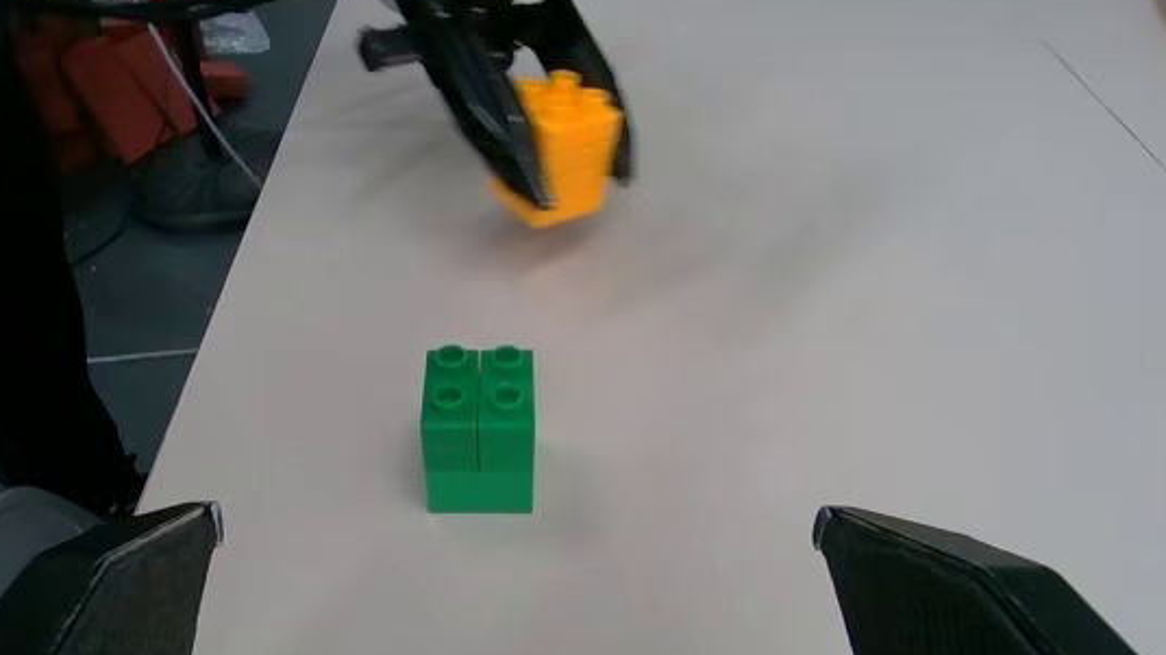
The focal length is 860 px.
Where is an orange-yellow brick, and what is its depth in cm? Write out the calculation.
Location: (577, 127)
Edges: (541, 225), (576, 77)
Apparent size = sqrt((576 - 541)^2 + (225 - 77)^2) = 152 px
True size ≈ 5.2 cm
Distance from the camera = focal length * true size / apparent size = 860 * 5.2 / 152 = 29.4 cm
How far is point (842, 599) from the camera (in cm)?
9.8
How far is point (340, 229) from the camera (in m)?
0.355
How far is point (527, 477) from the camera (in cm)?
23.5
